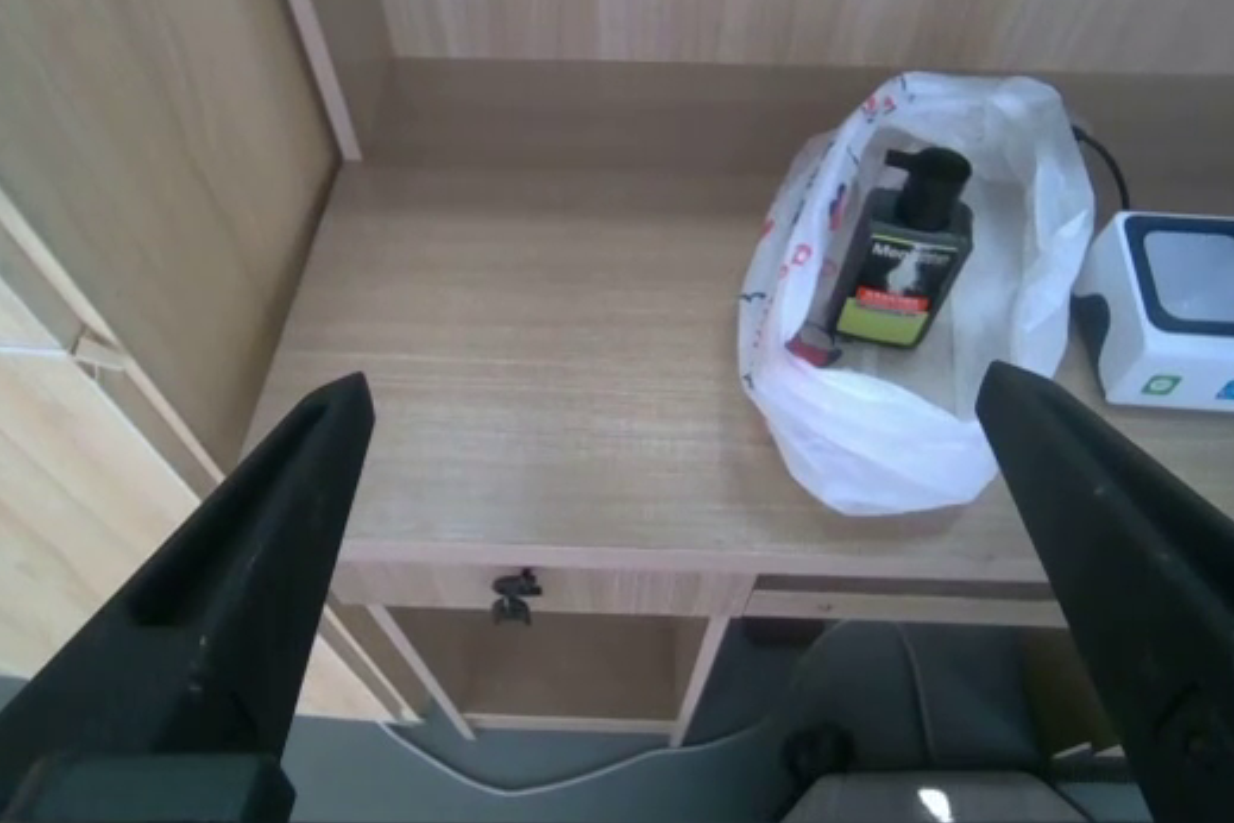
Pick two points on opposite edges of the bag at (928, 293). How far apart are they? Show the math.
Physical size ≈ 18.2 cm
Endpoints: (755, 253), (1065, 326)
Size in pixels = √((1065 − 755)² + (326 − 253)²) = 318 px
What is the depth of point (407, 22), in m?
0.65
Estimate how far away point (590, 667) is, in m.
0.96
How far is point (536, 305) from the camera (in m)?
0.52
